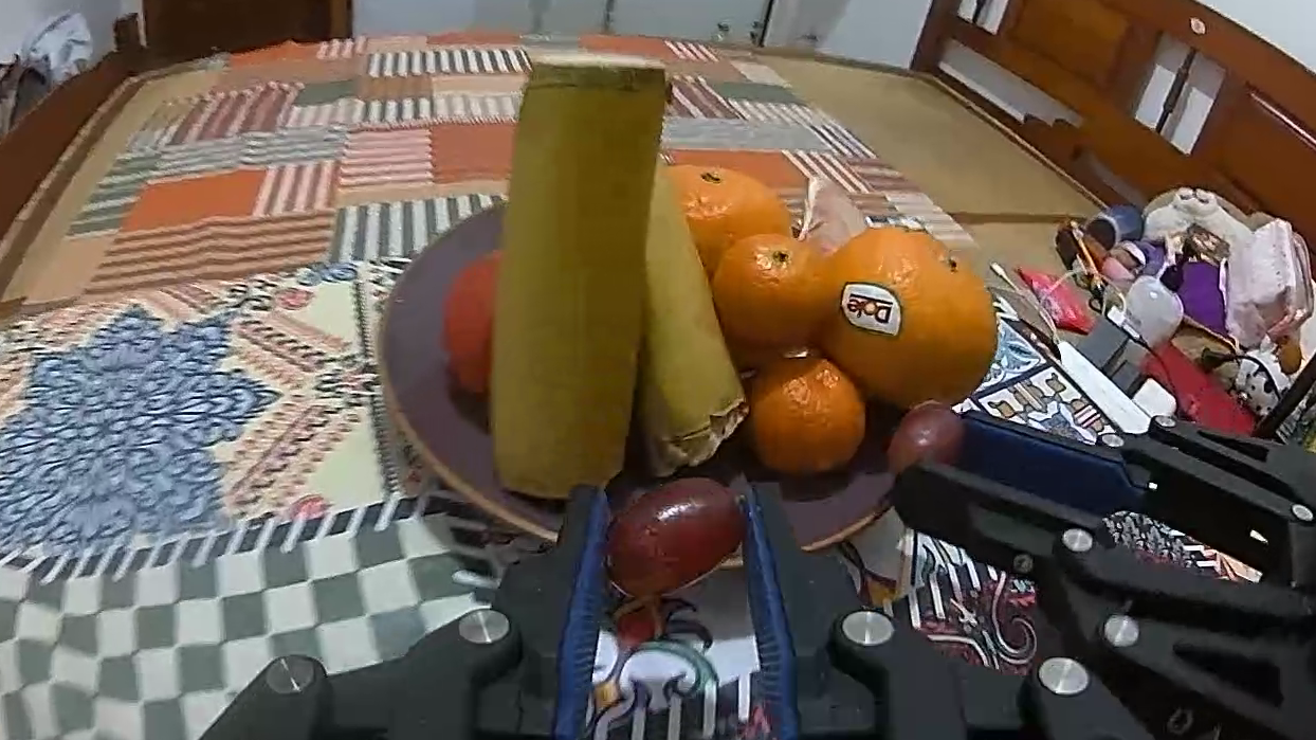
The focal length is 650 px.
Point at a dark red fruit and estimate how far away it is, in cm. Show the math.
Location: (674, 534)
Opposite edges: (649, 490), (693, 578)
Size in the image = sqrt((693 - 649)^2 + (578 - 490)^2) = 98 px
Actual size ≈ 1.8 cm
Depth = focal length * actual size / size in the image = 650 * 1.8 / 98 = 11.9 cm
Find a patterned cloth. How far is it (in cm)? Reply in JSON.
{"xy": [151, 419], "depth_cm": 17.6}
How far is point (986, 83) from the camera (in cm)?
143.8
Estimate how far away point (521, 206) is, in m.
0.146
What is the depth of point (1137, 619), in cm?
9.0
